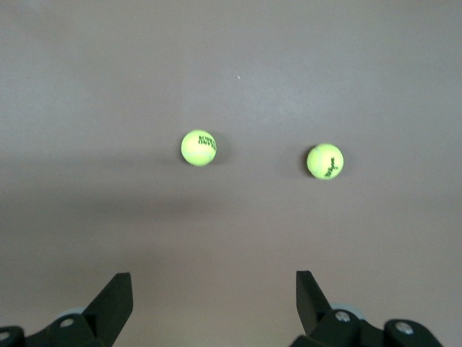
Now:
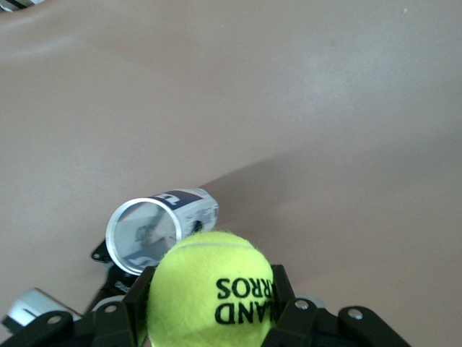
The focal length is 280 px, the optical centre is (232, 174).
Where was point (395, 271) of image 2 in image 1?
[177, 259]
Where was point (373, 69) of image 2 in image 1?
[205, 108]
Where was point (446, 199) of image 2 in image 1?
[227, 220]
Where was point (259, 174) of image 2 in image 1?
[97, 154]
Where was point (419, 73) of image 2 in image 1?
[236, 124]
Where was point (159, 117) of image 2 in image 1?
[29, 80]
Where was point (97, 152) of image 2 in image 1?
out of view
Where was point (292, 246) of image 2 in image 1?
[107, 216]
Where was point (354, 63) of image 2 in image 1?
[193, 98]
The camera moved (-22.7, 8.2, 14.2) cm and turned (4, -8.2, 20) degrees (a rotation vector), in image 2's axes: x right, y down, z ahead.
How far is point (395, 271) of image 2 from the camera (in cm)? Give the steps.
Same point in image 1: (177, 259)
Lens distortion: small
With the camera's turn undone = (177, 259) rotated by (-4, 8.2, -20) degrees = (252, 287)
Parallax in x = 252 - 395 = -143 px
Pixels from centre = 252 - 232 = 20 px
Depth = (focal length × move right - pixels from centre × move ahead) / parallax = (280 × (-22.7) - 20 × 14.2) / (-143) = (-6356 - 284) / (-143) = -6640 / (-143) = 46.4 cm
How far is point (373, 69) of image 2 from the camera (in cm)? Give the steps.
Same point in image 1: (205, 108)
Lens distortion: small
With the camera's turn undone = (205, 108) rotated by (-4, 8.2, -20) degrees = (227, 134)
Parallax in x = 227 - 373 = -146 px
Pixels from centre = 227 - 232 = -5 px
Depth = (focal length × move right - pixels from centre × move ahead) / parallax = (280 × (-22.7) - (-5) × 14.2) / (-146) = (-6356 - (-71)) / (-146) = -6285 / (-146) = 43.0 cm
